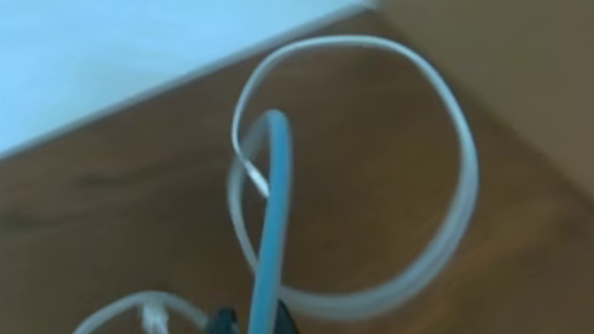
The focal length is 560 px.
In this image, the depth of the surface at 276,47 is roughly six hundred fifty millimetres.
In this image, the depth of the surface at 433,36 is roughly six hundred seven millimetres.
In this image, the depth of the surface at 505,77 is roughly five hundred fifty millimetres.
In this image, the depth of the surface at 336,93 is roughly six hundred nine millimetres.
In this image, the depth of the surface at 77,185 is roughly five hundred eleven millimetres.
